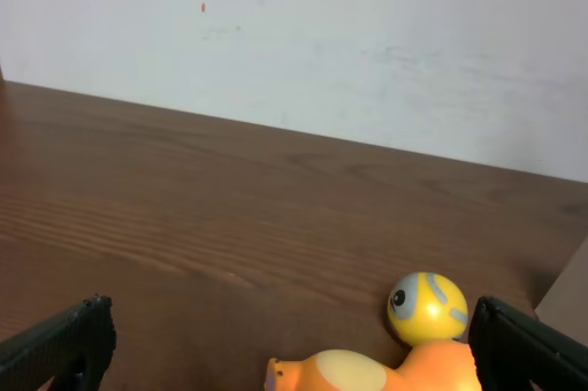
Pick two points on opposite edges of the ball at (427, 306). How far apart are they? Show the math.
Physical size ≈ 5.6 cm
Opposite edges: (388, 313), (466, 300)
Size in the image = √((466 − 388)² + (313 − 300)²) = 79 px
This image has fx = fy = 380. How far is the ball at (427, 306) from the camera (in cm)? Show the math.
Distance = focal length × physical size ÷ size in the image = 380 × 5.6 ÷ 79 = 26.9 cm
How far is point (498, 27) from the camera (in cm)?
50.2
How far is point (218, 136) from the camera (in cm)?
56.9
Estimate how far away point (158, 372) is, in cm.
25.1
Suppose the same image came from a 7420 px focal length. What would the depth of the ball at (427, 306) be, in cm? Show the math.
Distance = focal length × physical size ÷ size in the image = 7420 × 5.6 ÷ 79 = 526.0 cm
